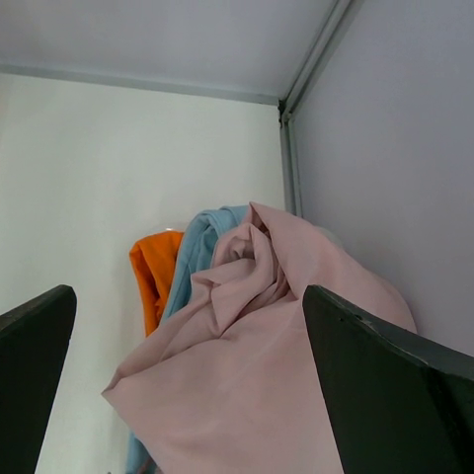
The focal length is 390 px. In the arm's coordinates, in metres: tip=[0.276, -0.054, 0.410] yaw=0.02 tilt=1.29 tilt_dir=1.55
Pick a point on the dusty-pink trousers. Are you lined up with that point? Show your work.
Dusty-pink trousers: pixel (277, 346)
Going straight down, the gripper lands at: (158, 353)
Offset right in the picture: about 0.082 m
Offset up in the picture: about 0.001 m
Picture right, in the arm's axes = (cos(yaw), sin(yaw)) = (cos(0.02), sin(0.02)) = (1.000, 0.020)
Picture up, in the arm's axes = (-sin(yaw), cos(yaw)) = (-0.020, 1.000)
Move = offset right * picture right + offset up * picture up = 0.082 * (1.000, 0.020) + 0.001 * (-0.020, 1.000) = (0.082, 0.003) m
Target = tip + move = (0.276, -0.054) + (0.082, 0.003) = (0.358, -0.051) m
Length of the move = sqrt(0.082^2 + 0.003^2) = 0.082 m
Lined up (within 0.02 m)? 0.082 >= 0.02, so no
